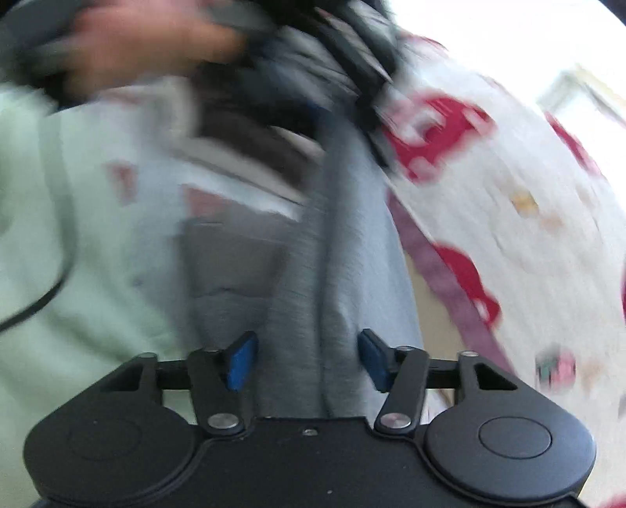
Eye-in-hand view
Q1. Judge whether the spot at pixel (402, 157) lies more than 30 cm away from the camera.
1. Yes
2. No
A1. 1. Yes

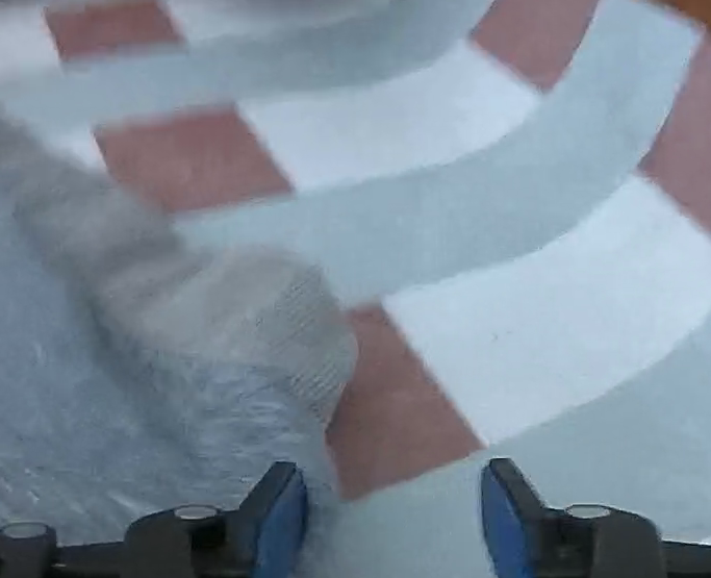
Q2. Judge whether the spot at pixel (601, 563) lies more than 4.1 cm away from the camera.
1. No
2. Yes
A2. 2. Yes

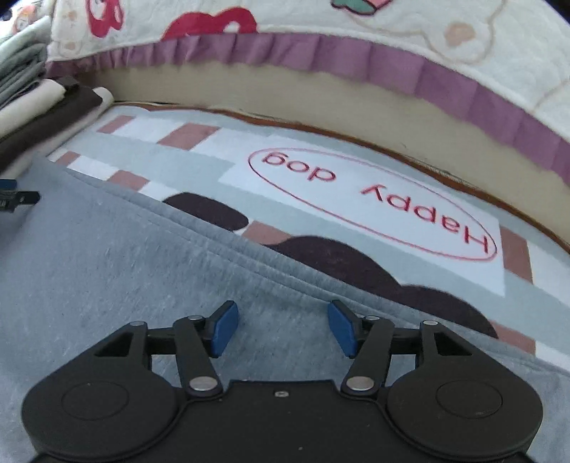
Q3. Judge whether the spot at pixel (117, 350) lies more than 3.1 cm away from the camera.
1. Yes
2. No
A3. 1. Yes

